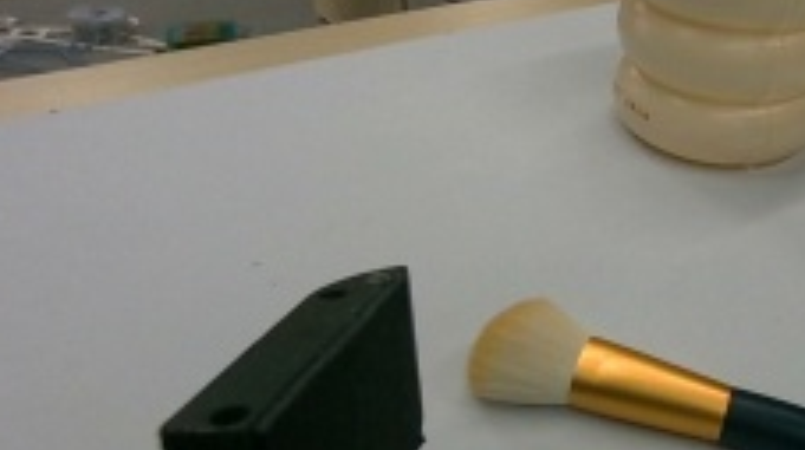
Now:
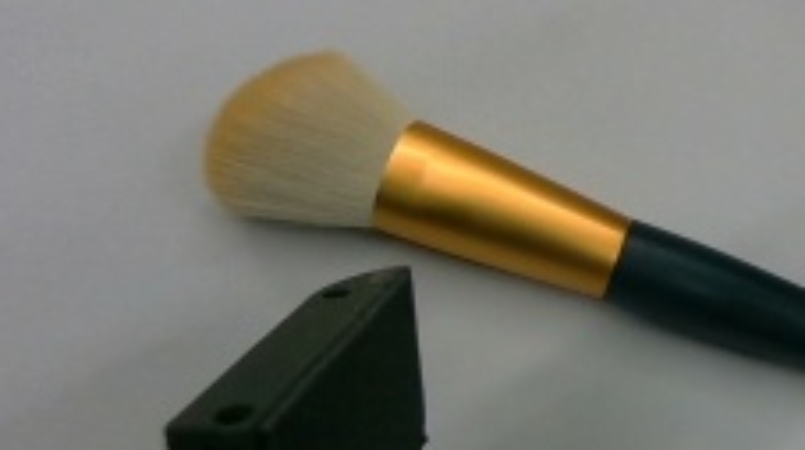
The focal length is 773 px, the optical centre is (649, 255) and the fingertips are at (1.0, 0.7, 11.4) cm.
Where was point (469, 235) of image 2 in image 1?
[630, 403]
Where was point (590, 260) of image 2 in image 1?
[708, 413]
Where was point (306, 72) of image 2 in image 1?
[527, 311]
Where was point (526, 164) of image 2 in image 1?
[663, 358]
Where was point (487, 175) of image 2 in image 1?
[639, 365]
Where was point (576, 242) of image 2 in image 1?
[698, 403]
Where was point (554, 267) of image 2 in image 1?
[685, 420]
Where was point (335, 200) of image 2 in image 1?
[546, 380]
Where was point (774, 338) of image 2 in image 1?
out of view
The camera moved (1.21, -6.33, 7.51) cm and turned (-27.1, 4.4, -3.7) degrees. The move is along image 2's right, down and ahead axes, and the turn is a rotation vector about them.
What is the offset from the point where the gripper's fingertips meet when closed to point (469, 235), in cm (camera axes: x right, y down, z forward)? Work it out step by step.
In image 1: (630, 403)
Lens distortion: small
With the camera's turn undone = (630, 403) rotated by (27.1, -4.4, 3.7) degrees = (571, 26)
Disparity in y = 26 − 235 = -209 px
Pixels from centre = 26 − 255 = -229 px
Depth = (focal length × move down − pixels from centre × move ahead) ÷ disparity = (773 × (-6.33) − (-229) × 7.51) ÷ (-209) = (-4893.09 − (-1719.79)) ÷ (-209) = -3173.3 ÷ (-209) = 15.2 cm
Right of the camera = (x − centre x) × depth ÷ focal length = (469 − 649) × 15.2 ÷ 773 = -3.5 cm
Down from the camera = (y − centre y) × depth ÷ focal length = (235 − 255) × 15.2 ÷ 773 = -0.4 cm
From the fingertips = (right, down, depth) − fingertips = (-3.5, -0.4, 15.2) − (1.0, 0.7, 11.4) = (-4.5, -1.1, 3.8) cm
Would the fingertips close on that exact spot? no
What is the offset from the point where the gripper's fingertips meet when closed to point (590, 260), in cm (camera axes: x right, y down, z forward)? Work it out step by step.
In image 1: (708, 413)
Lens distortion: small
With the camera's turn undone = (708, 413) rotated by (27.1, -4.4, 3.7) degrees = (650, 42)
Disparity in y = 42 − 260 = -218 px
Pixels from centre = 42 − 255 = -213 px
Depth = (focal length × move down − pixels from centre × move ahead) ÷ disparity = (773 × (-6.33) − (-213) × 7.51) ÷ (-218) = (-4893.09 − (-1599.63)) ÷ (-218) = -3293.46 ÷ (-218) = 15.1 cm
Right of the camera = (x − centre x) × depth ÷ focal length = (590 − 649) × 15.1 ÷ 773 = -1.2 cm
Down from the camera = (y − centre y) × depth ÷ focal length = (260 − 255) × 15.1 ÷ 773 = 0.1 cm
From the fingertips = (right, down, depth) − fingertips = (-1.2, 0.1, 15.1) − (1.0, 0.7, 11.4) = (-2.2, -0.6, 3.7) cm
Would the fingertips close on that exact spot? no
